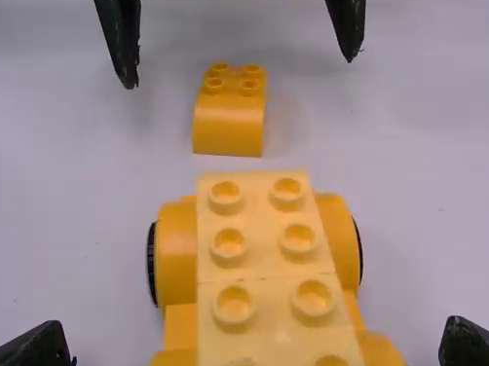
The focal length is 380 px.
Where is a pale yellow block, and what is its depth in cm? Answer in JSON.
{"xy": [281, 344], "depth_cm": 7.4}
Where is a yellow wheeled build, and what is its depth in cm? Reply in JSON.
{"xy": [254, 258], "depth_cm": 8.8}
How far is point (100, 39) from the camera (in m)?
0.27
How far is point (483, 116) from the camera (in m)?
0.21
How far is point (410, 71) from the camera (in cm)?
24.1
